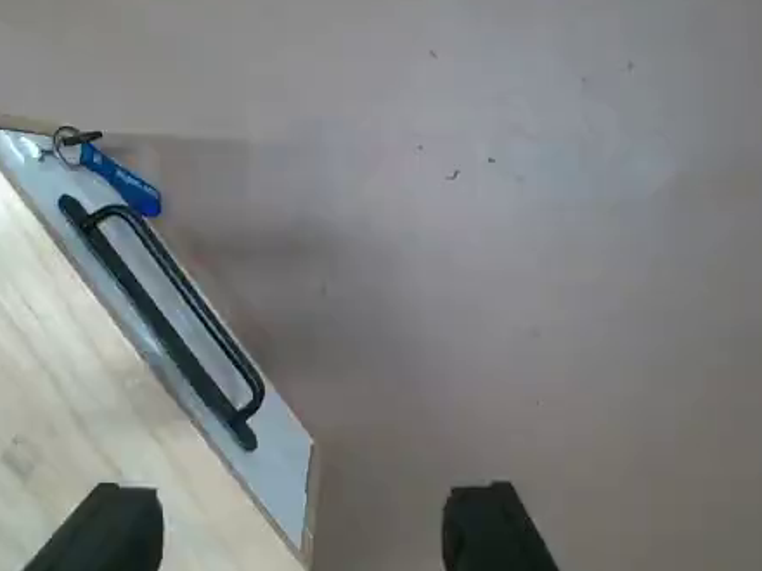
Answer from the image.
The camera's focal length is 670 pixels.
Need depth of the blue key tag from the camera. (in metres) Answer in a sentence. The blue key tag has a depth from the camera of 0.527 meters.
